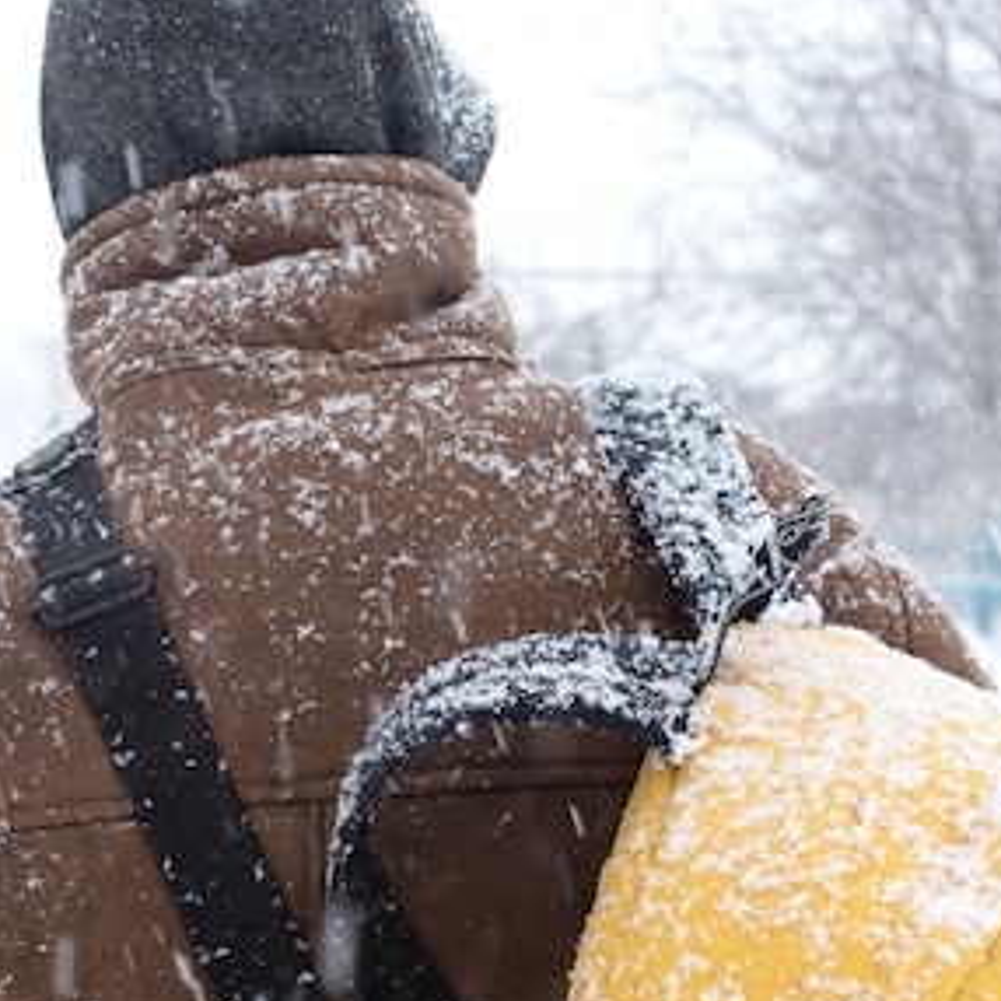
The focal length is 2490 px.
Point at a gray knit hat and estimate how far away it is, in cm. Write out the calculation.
Position in the image: (236, 40)
Endpoints: (50, 22), (488, 96)
Size in the image = sqrt((488 - 50)^2 + (96 - 22)^2) = 444 px
Real size: about 21.7 cm
Depth = focal length * real size / size in the image = 2490 * 21.7 / 444 = 121.7 cm
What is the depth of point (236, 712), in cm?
109.9
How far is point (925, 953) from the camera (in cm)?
90.5
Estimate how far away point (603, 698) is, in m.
0.965
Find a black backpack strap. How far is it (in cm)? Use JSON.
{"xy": [169, 757], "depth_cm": 108.3}
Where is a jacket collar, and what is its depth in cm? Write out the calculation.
Position in the image: (278, 274)
Endpoints: (64, 295), (474, 253)
Size in the image = sqrt((474 - 64)^2 + (295 - 253)^2) = 412 px
Real size: about 19.3 cm
Depth = focal length * real size / size in the image = 2490 * 19.3 / 412 = 116.6 cm
